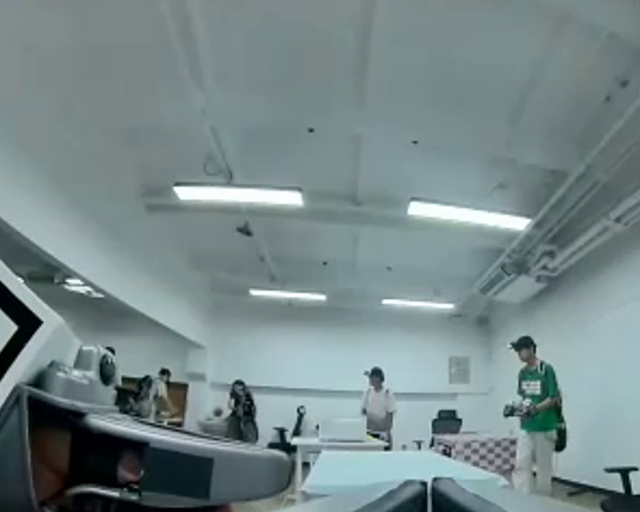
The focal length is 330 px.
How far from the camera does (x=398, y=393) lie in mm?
5602

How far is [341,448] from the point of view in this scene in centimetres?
260.5

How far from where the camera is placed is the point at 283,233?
499.8 cm

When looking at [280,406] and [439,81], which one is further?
[280,406]

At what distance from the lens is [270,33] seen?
8.727ft

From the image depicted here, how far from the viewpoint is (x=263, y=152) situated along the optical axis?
3844 mm

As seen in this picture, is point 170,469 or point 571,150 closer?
point 170,469

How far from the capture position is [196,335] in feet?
19.33

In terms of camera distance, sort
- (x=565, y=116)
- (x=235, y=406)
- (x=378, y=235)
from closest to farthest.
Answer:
1. (x=565, y=116)
2. (x=378, y=235)
3. (x=235, y=406)

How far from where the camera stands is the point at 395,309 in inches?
247.26

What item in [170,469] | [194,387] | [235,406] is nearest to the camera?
[170,469]

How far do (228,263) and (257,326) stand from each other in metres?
1.32

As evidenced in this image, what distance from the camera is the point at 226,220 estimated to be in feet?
15.81

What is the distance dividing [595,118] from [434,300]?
3667 millimetres

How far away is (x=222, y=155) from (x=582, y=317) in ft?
14.38

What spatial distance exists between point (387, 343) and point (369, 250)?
2.05 metres

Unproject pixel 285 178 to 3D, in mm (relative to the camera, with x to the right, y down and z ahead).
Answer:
(-433, -932, 4165)

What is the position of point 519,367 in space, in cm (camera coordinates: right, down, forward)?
(325.5, 182.4, 450.5)

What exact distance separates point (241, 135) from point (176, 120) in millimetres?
695

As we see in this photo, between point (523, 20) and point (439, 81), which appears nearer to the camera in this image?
point (523, 20)

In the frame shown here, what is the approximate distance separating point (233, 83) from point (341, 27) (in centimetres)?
114.9

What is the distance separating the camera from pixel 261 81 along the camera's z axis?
306.8 centimetres

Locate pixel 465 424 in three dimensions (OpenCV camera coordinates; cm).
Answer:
(260.8, 317.0, 518.1)
